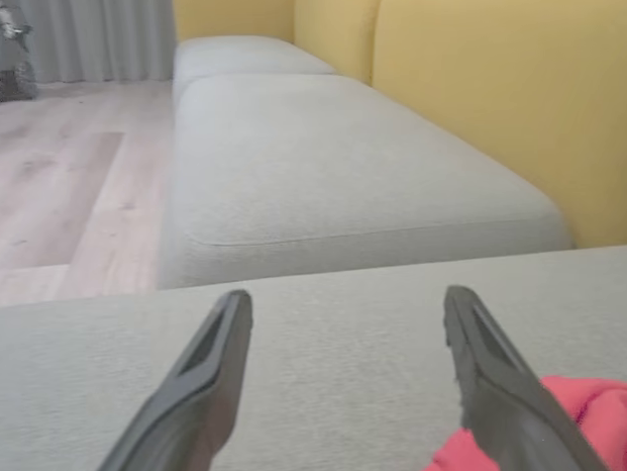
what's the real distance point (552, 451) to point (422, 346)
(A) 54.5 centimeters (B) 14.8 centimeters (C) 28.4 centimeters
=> (C) 28.4 centimeters
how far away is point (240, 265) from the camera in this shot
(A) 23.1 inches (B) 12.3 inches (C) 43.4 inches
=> (A) 23.1 inches
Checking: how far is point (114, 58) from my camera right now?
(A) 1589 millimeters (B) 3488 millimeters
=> (B) 3488 millimeters
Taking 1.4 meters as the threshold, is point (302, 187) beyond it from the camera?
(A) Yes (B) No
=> (B) No
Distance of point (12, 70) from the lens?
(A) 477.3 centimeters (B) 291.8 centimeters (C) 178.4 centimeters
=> (B) 291.8 centimeters
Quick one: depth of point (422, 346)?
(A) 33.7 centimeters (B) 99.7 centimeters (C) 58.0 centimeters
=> (A) 33.7 centimeters
